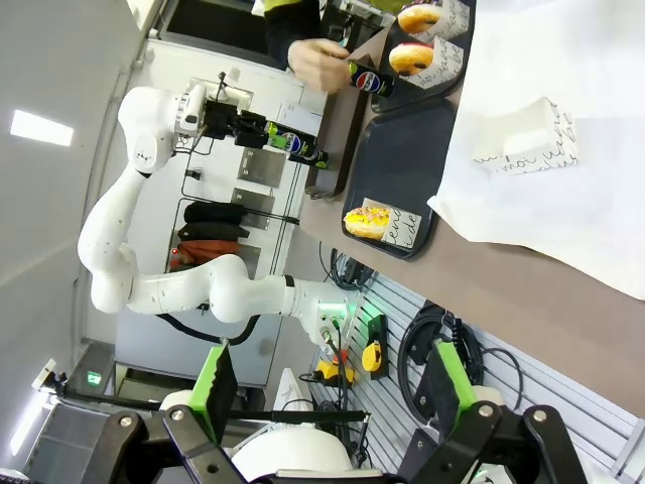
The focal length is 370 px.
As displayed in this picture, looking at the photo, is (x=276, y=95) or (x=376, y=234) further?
(x=276, y=95)

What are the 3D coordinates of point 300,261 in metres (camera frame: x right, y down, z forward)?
(-0.163, 0.082, 3.677)

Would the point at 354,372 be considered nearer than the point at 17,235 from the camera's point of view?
Yes

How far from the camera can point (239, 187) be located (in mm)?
3807

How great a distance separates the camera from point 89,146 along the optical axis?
2.998 meters

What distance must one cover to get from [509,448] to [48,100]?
10.308 feet

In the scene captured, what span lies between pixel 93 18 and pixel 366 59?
9.638 ft

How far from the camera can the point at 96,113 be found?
2.962 m

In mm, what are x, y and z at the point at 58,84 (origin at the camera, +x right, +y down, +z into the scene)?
(-2023, -1326, 2154)

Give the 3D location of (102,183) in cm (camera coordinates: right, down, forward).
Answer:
(-239.1, -78.4, 357.0)

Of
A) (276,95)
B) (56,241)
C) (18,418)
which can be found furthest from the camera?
(276,95)

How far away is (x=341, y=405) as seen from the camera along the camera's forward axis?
2.781ft

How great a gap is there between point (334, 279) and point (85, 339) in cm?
384.2

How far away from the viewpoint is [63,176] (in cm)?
265.1

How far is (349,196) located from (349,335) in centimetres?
35.1

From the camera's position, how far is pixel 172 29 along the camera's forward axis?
3445 millimetres

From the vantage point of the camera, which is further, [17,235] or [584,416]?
[17,235]

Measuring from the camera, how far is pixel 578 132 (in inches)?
10.26

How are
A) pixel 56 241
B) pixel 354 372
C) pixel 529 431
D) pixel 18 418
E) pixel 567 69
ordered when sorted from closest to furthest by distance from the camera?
pixel 529 431 → pixel 567 69 → pixel 354 372 → pixel 18 418 → pixel 56 241

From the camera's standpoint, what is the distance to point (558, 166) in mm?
285

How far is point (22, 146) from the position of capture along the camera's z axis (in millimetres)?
1920

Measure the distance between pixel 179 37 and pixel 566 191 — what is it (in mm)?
4369

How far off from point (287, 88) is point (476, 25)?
12.031 feet
